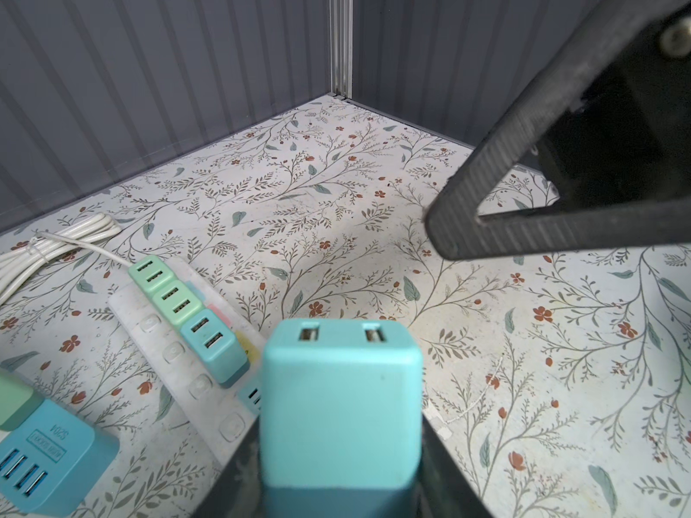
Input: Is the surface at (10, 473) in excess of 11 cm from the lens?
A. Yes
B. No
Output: A
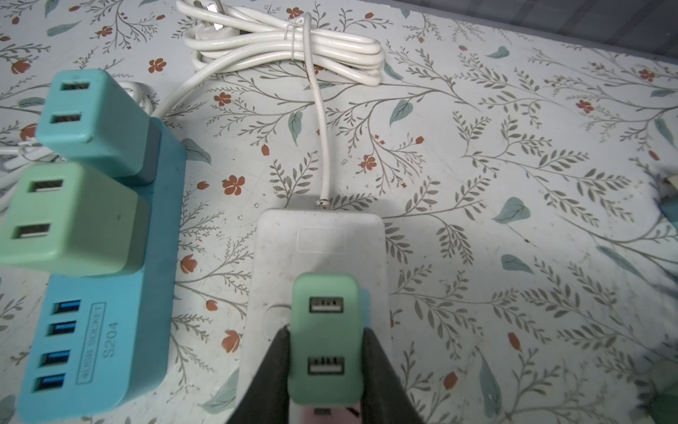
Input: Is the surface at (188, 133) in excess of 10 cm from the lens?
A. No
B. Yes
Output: B
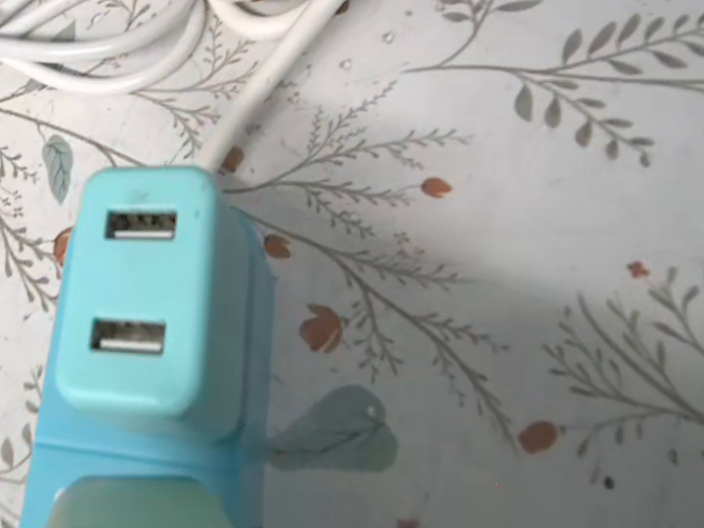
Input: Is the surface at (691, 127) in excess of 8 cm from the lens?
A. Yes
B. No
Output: A
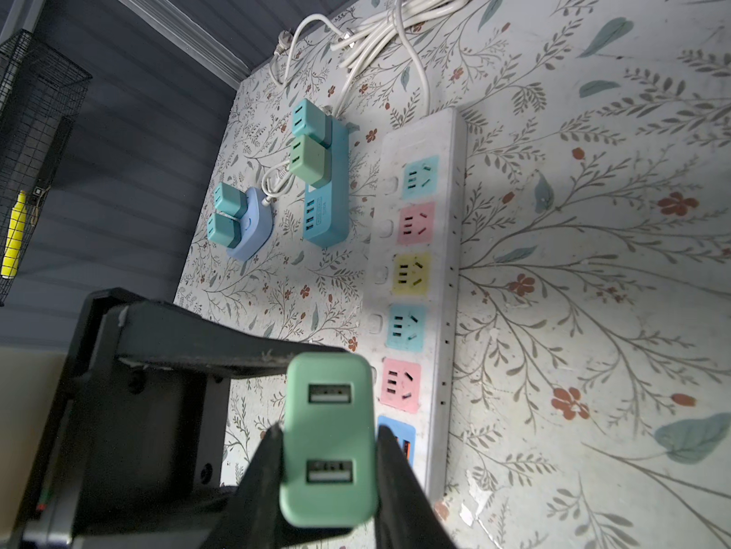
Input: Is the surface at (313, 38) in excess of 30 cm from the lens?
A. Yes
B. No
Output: A
